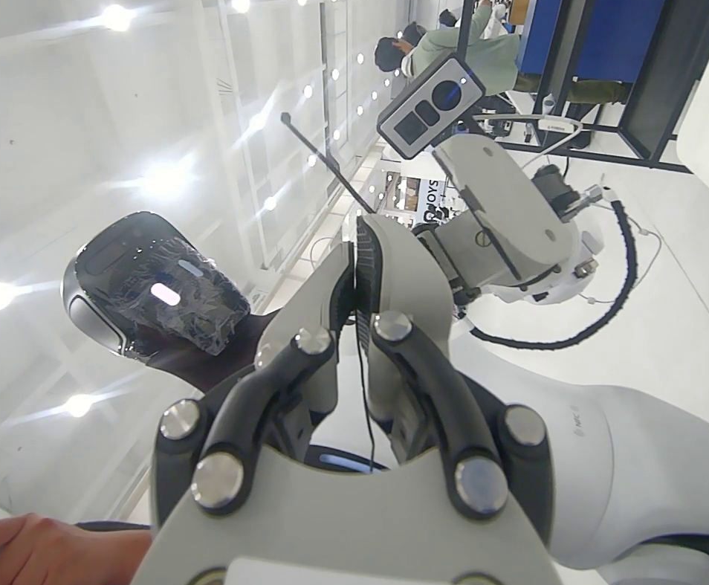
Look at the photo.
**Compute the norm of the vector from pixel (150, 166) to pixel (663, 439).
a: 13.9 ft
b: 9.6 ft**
a

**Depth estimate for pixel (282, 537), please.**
0.2 ft

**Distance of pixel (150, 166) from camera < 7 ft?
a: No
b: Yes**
a

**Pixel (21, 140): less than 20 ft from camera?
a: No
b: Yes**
b

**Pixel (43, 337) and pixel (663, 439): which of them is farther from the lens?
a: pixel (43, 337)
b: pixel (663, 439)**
a

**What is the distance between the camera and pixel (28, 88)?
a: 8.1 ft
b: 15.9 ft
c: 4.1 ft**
a

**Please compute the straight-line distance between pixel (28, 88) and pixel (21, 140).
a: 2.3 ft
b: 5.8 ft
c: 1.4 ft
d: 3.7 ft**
c

